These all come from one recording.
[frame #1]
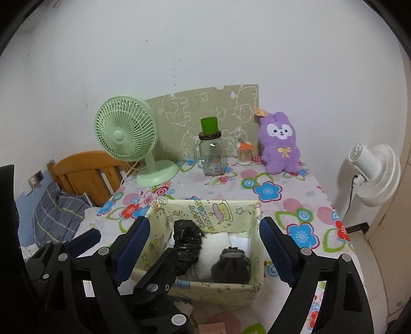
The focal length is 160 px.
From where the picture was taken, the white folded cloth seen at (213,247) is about 10.2 in away.
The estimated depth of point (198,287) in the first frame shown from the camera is 5.8 in.
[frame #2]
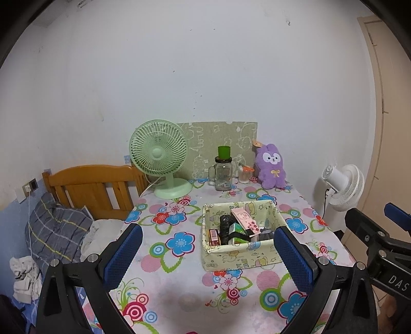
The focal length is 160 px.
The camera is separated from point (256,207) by 16.7 in.
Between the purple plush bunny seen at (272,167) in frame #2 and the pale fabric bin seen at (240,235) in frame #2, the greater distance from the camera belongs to the purple plush bunny.
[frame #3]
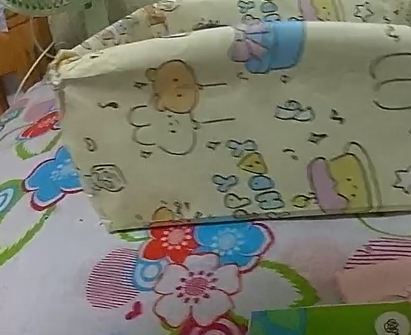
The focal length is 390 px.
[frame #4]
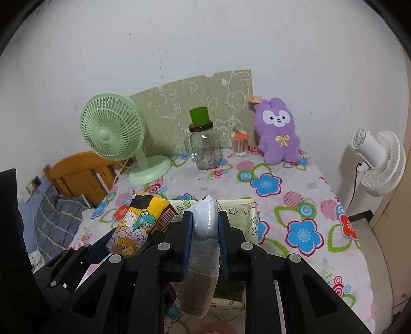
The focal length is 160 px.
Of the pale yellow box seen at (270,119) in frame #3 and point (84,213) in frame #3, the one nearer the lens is the pale yellow box seen at (270,119) in frame #3.
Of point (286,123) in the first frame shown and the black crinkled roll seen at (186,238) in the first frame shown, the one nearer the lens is the black crinkled roll seen at (186,238) in the first frame shown.
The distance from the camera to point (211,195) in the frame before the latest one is 7.3 in.
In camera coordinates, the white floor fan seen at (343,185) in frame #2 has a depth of 25.0 in.
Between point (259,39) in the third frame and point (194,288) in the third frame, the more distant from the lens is point (194,288) in the third frame.
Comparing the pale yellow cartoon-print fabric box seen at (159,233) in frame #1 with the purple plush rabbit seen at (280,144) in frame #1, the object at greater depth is the purple plush rabbit.
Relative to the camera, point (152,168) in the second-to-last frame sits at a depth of 7.1 in.
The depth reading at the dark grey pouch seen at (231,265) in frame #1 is 7.9 in.
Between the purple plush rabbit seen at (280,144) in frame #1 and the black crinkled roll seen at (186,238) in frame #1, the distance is 15.7 in.
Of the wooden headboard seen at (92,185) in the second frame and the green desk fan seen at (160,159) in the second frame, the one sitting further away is the wooden headboard.
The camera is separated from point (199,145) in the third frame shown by 6.8 in.
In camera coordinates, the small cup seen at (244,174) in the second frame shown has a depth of 28.3 in.
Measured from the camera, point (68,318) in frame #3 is 6.7 in away.
